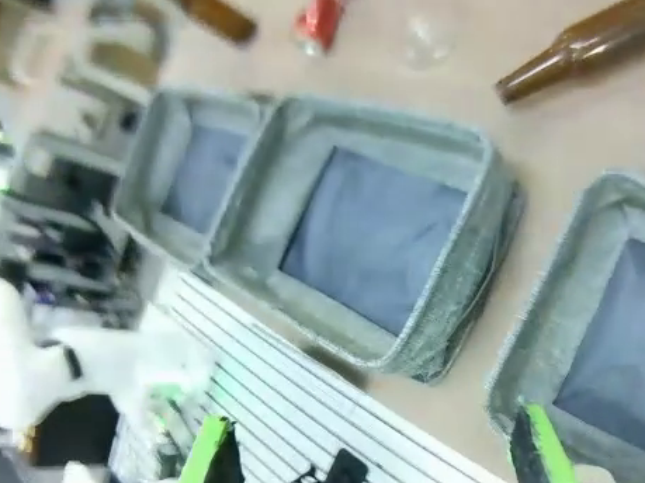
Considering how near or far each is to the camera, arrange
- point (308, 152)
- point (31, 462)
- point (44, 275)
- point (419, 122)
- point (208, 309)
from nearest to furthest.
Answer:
point (419, 122) < point (308, 152) < point (208, 309) < point (31, 462) < point (44, 275)

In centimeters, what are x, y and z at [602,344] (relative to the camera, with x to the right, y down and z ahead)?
(23.7, 8.5, 38.2)

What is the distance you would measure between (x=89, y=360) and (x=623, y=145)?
0.829m

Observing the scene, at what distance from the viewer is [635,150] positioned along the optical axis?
402mm

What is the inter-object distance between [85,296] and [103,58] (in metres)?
1.196

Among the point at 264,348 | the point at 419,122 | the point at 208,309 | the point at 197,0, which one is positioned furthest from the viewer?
the point at 208,309

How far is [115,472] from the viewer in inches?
39.86

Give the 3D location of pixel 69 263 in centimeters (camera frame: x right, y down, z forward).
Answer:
(-128.0, 8.7, 237.1)

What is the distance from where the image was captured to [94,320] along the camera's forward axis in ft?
7.801

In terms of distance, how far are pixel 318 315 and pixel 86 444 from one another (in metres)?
1.889

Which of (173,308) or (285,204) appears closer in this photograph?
(285,204)

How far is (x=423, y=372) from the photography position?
470 mm

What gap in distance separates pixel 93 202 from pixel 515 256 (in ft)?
7.488

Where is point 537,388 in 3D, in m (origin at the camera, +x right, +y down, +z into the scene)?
(0.185, 0.125, 0.401)

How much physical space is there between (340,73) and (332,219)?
0.657ft

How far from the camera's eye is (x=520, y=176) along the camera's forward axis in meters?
0.470

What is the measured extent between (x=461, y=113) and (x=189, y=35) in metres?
0.606

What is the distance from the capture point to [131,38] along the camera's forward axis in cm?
236.4

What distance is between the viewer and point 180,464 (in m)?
0.865

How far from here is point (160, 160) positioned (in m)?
0.819

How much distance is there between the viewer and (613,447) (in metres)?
0.353

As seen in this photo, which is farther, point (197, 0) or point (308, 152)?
point (197, 0)

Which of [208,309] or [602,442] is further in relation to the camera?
[208,309]
